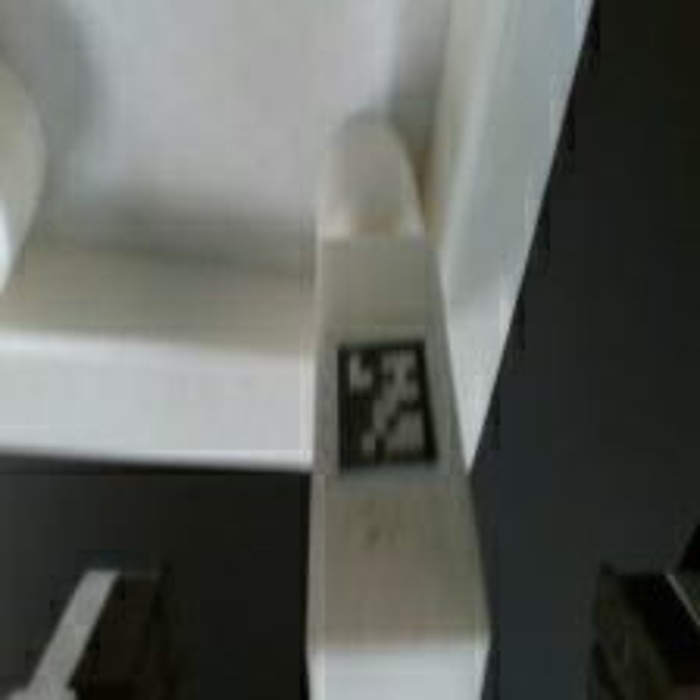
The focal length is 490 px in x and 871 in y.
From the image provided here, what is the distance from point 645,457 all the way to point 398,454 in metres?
0.181

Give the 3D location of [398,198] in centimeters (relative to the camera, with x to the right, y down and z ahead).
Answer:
(1.2, -2.3, 14.0)

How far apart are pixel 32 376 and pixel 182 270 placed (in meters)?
0.046

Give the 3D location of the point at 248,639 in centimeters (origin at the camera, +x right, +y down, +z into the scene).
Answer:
(-5.5, 8.6, 25.7)

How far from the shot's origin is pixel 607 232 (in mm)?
179

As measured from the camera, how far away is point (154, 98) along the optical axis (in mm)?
144

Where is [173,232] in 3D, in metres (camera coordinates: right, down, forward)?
(-0.059, -0.020, 0.161)

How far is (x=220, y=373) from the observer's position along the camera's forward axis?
15.2cm

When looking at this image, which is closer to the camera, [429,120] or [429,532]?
[429,532]

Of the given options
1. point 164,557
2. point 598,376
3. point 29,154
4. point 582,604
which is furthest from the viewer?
point 582,604

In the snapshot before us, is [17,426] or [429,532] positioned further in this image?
[17,426]

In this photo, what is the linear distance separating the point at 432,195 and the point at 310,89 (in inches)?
1.60

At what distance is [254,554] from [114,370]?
0.333 feet

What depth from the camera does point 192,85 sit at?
143 mm

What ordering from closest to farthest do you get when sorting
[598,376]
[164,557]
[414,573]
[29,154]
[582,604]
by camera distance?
1. [414,573]
2. [29,154]
3. [598,376]
4. [164,557]
5. [582,604]

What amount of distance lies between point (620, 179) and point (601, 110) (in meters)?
0.019

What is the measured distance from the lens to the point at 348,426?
0.101m

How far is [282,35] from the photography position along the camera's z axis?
0.140 meters

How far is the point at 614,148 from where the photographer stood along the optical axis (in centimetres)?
16.6

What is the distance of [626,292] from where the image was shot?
19.0 cm

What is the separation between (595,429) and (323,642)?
17.6 centimetres

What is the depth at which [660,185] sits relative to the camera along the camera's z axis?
0.174 metres

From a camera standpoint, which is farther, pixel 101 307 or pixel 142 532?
pixel 142 532
